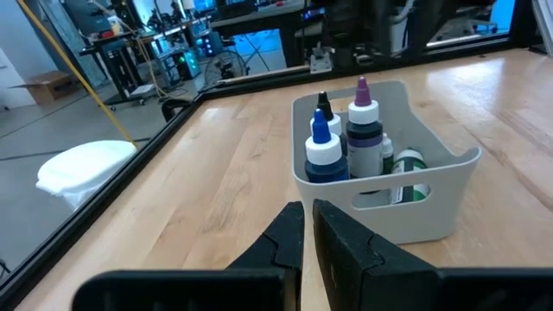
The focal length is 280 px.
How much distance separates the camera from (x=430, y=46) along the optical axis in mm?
665

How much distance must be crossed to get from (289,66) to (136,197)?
860 mm

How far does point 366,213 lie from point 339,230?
0.15m

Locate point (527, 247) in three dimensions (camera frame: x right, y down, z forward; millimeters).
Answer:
(192, 68, 214)

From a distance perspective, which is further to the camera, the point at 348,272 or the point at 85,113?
the point at 85,113

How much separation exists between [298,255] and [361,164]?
230mm

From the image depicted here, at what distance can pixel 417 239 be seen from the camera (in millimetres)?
233

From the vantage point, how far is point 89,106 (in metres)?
4.62

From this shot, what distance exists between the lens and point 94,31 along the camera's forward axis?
11.928 feet

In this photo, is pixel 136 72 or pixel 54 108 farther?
pixel 54 108

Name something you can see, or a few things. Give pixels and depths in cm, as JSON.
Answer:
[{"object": "tray", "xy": [415, 215], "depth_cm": 21.6}]

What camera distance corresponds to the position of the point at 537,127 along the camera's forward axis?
339 mm

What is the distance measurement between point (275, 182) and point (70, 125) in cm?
462.3

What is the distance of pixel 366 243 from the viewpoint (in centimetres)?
6.9

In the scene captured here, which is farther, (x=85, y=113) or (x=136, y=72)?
(x=85, y=113)

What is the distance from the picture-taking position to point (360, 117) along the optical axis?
257mm

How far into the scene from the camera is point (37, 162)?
3.00 meters

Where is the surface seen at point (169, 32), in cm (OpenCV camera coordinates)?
(-158.0, -183.6, 403.8)
